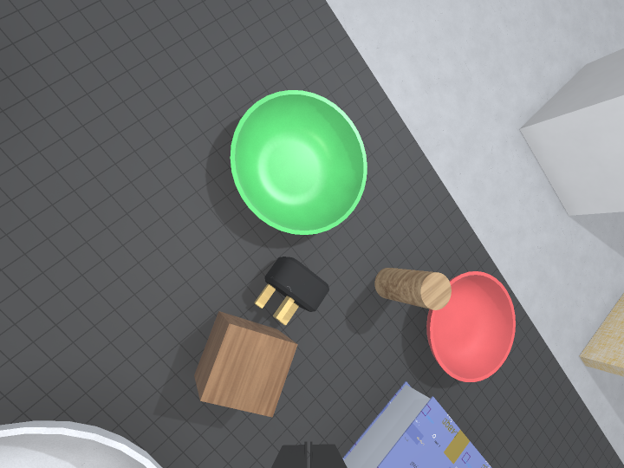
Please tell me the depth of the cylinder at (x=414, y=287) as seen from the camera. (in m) About 0.265 meters.
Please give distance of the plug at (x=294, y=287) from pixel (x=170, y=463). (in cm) About 14.4 centimeters.
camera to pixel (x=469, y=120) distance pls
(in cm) About 127.4 centimeters.
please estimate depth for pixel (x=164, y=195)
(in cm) About 25.8 centimeters.
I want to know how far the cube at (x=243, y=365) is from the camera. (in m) About 0.228 meters.
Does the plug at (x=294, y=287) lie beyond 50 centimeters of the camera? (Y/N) N.
